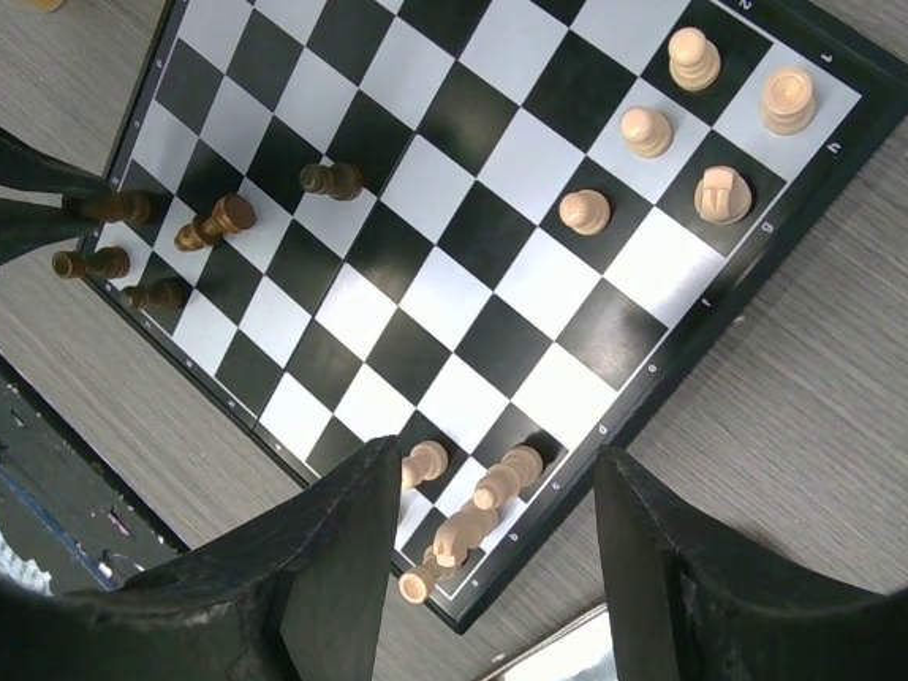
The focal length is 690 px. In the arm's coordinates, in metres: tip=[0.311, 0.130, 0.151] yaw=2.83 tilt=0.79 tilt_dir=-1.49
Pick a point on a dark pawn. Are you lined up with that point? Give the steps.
Dark pawn: at (332, 180)
Where the gripper would land if it went straight down: (615, 375)
Offset right in the picture ≈ -0.112 m
Offset up in the picture ≈ 0.075 m
Picture right, in the arm's axes = (cos(yaw), sin(yaw)) = (cos(2.83), sin(2.83)) = (-0.952, 0.307)
Picture up, in the arm's axes = (-sin(yaw), cos(yaw)) = (-0.307, -0.952)
Move = offset right × picture right + offset up × picture up = -0.112 × (-0.952, 0.307) + 0.075 × (-0.307, -0.952) = (0.084, -0.106) m
New position = tip + move = (0.311, 0.130) + (0.084, -0.106) = (0.395, 0.024) m
Distance to move = √(0.084² + (-0.106)²) = 0.135 m
Lined up (within 0.02 m)? 0.135 ≥ 0.02, so no
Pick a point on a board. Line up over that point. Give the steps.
Board: at (412, 315)
Where the gripper would land if it went straight down: (615, 375)
Offset right in the picture ≈ -0.088 m
Offset up in the picture ≈ 0.021 m
Picture right, in the arm's axes = (cos(yaw), sin(yaw)) = (cos(2.83), sin(2.83)) = (-0.952, 0.307)
Picture up, in the arm's axes = (-sin(yaw), cos(yaw)) = (-0.307, -0.952)
Move = offset right × picture right + offset up × picture up = -0.088 × (-0.952, 0.307) + 0.021 × (-0.307, -0.952) = (0.077, -0.047) m
New position = tip + move = (0.311, 0.130) + (0.077, -0.047) = (0.388, 0.083) m
Distance to move = √(0.077² + (-0.047)²) = 0.090 m
Already lined up (within 0.02 m)? 0.090 ≥ 0.02, so no
